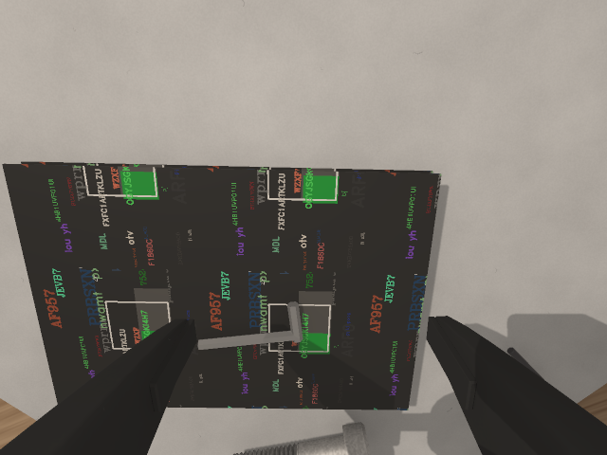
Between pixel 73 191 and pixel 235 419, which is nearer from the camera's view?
pixel 73 191

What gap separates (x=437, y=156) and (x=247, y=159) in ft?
0.279

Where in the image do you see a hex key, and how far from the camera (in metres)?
(260, 337), 0.159 metres

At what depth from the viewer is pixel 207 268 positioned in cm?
15.3

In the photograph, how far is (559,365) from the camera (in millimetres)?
183

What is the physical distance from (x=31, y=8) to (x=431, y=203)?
0.179 m

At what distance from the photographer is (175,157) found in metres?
0.150

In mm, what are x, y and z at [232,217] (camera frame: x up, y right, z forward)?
(4, -31, 147)

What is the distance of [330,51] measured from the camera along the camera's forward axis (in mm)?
138

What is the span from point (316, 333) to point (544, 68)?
0.501 ft

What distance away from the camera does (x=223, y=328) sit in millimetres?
162

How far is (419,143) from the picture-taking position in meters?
0.149

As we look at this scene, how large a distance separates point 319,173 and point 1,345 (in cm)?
18.9

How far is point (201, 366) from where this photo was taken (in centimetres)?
16.9

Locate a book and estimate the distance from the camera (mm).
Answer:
[231, 275], 154 mm

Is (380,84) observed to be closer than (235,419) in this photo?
Yes

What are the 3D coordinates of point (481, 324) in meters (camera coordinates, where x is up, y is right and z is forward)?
(-0.051, 0.093, 0.175)

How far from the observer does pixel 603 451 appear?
0.055 metres

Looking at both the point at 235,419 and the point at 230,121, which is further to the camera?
the point at 235,419
